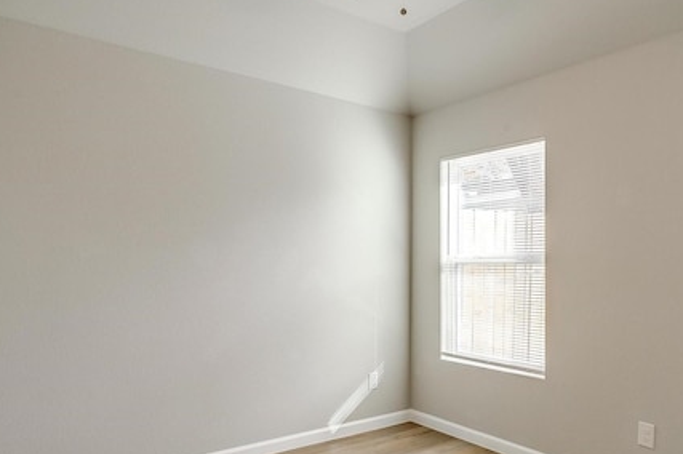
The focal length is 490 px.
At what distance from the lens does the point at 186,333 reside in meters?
3.00

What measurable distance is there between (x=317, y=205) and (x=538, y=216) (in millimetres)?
1507

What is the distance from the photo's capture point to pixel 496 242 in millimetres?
3395

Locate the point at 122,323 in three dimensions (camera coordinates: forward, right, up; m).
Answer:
(2.82, -1.20, -0.54)

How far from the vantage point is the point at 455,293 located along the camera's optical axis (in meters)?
3.71

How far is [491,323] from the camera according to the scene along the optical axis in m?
3.40

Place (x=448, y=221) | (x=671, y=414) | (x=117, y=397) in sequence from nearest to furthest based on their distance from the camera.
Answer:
1. (x=671, y=414)
2. (x=117, y=397)
3. (x=448, y=221)

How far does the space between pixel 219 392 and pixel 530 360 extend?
2.00 metres

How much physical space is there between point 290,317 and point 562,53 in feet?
7.77

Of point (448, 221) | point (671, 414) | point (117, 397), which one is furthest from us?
point (448, 221)

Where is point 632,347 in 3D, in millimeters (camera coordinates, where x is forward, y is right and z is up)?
(2508, 1580, -654)

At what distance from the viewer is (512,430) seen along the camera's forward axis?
309 cm

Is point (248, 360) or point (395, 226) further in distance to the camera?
point (395, 226)

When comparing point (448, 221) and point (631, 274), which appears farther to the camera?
point (448, 221)

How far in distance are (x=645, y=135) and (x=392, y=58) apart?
5.94 feet

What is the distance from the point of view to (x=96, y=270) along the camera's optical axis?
277cm

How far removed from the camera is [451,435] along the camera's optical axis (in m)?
3.51

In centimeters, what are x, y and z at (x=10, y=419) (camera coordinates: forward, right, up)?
(251, -161, -95)

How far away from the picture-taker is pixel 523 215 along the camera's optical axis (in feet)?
10.6

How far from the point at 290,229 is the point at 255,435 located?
4.53 ft

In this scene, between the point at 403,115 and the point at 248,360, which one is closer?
the point at 248,360

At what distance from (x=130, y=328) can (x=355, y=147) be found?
1.98 meters

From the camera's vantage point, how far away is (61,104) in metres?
2.74
